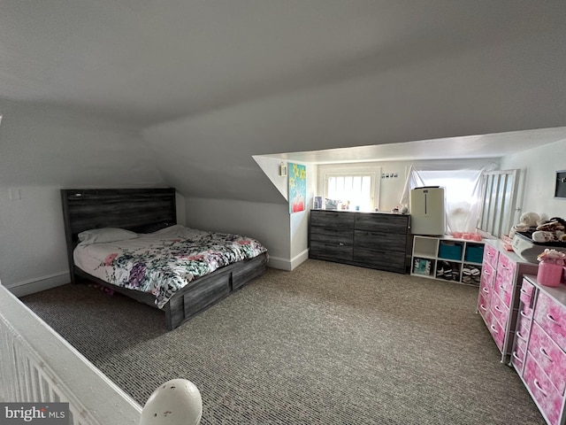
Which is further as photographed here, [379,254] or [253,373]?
[379,254]

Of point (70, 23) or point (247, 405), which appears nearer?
point (70, 23)

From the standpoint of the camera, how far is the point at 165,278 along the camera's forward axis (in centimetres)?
229

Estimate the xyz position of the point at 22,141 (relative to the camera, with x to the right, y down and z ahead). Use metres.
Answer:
(-2.76, -0.75, 2.47)

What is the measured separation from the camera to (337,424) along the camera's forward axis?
1.42 m

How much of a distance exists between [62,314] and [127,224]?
66.1 inches

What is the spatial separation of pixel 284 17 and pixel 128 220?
13.2ft

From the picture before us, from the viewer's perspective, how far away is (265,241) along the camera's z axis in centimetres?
402

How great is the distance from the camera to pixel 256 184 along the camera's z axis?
11.4ft

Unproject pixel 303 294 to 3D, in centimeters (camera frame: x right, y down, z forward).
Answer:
(27, 106, 303)

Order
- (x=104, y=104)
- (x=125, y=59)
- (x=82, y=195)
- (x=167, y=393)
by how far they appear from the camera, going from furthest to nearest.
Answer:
(x=82, y=195) → (x=104, y=104) → (x=125, y=59) → (x=167, y=393)

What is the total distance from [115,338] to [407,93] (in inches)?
125

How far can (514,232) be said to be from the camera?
2.15 metres

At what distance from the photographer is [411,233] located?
366 cm

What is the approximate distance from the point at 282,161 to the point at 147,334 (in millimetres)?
2635

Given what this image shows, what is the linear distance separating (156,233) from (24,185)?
5.60 feet

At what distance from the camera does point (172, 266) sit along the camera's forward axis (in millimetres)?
2479

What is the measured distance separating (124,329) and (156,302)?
0.47m

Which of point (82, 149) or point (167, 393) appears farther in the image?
point (82, 149)

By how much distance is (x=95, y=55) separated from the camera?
4.39 feet

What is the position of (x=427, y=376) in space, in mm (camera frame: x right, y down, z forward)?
(1096, 1244, 1768)

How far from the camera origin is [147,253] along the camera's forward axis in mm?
2945

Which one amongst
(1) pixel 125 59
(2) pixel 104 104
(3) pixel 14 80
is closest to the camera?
(1) pixel 125 59
